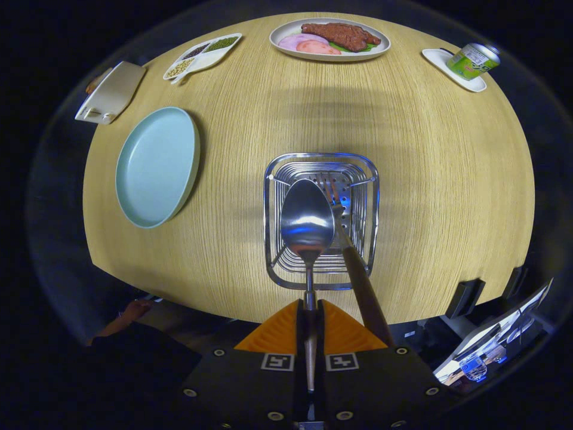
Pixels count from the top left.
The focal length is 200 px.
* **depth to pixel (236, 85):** 23 cm
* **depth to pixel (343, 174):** 21 cm
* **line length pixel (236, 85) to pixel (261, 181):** 18 cm
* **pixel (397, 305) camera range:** 22 cm
